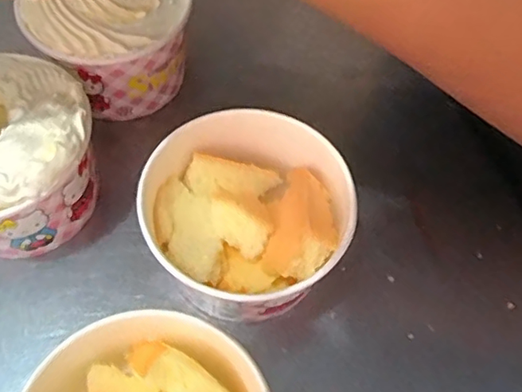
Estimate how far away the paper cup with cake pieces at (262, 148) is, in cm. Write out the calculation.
Opposite edges: (137, 214), (358, 214)
True size ~ 9.4 cm
Apparent size = 358 - 137 = 221 px
Focal length ~ 550 px
Depth = focal length * true size / apparent size = 550 * 9.4 / 221 = 23.4 cm
